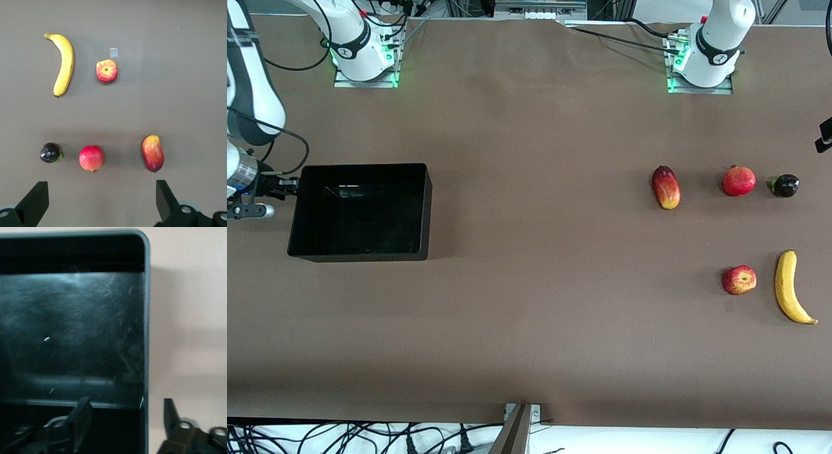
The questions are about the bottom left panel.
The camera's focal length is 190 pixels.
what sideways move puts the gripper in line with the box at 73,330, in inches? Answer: left by 3.2
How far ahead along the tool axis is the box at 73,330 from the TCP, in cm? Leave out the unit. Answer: 10.1
